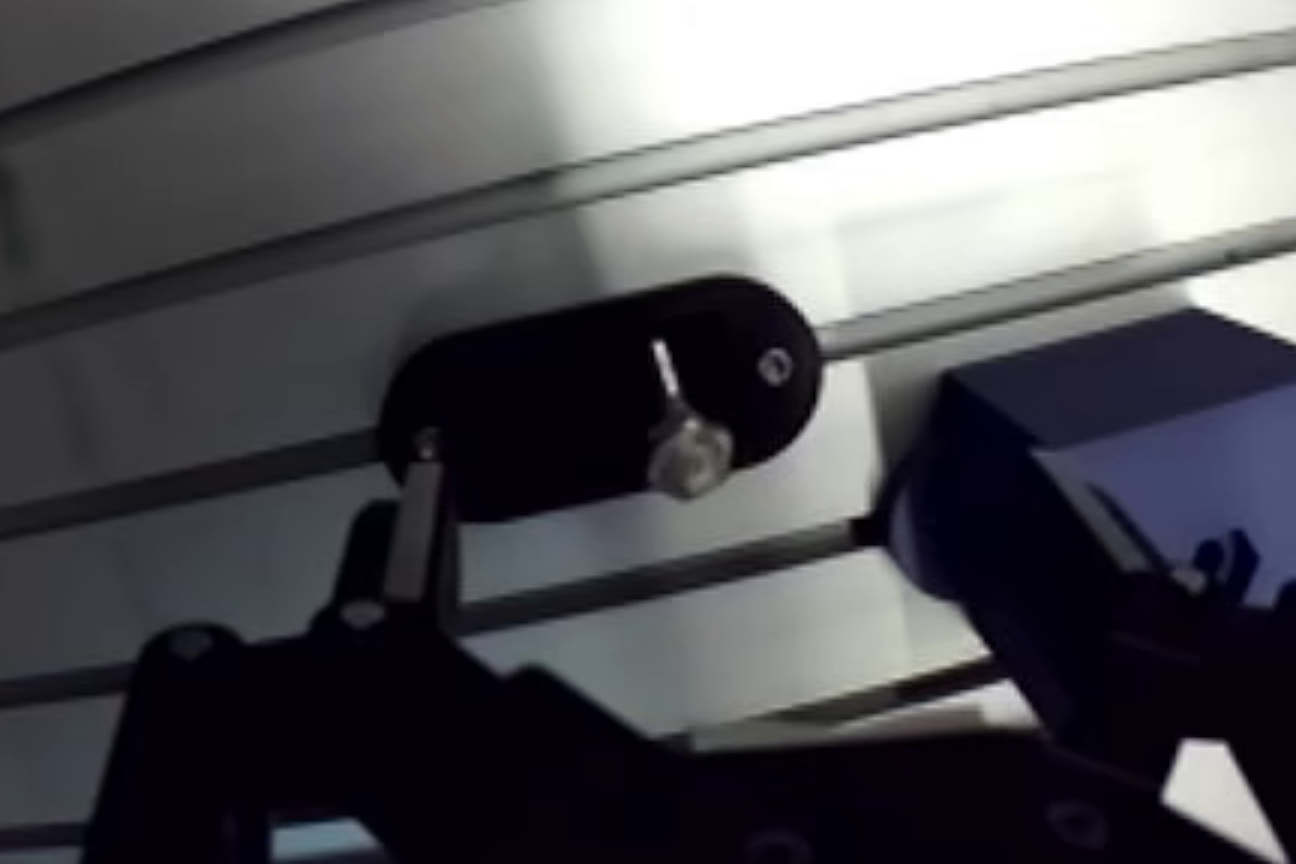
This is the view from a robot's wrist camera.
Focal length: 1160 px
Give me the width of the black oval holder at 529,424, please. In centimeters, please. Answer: 4.5
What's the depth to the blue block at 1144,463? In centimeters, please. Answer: 20.2
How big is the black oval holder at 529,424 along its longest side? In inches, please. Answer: 4.1
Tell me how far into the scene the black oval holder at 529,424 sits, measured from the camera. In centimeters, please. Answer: 26.1
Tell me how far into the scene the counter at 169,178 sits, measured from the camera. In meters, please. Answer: 0.263
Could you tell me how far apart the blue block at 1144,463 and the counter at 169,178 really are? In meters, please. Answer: 0.224
